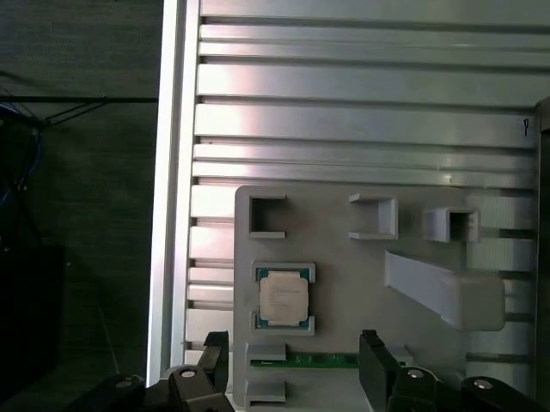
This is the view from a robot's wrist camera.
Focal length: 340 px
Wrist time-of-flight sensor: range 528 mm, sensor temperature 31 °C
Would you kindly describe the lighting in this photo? Dim on the left, with reflections on the metal
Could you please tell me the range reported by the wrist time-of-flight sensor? The wrist time-of-flight sensor reports a range of 528 mm.
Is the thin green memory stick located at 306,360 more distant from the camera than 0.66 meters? No
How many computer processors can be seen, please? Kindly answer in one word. One
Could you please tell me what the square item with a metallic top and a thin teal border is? It is a computer processor.
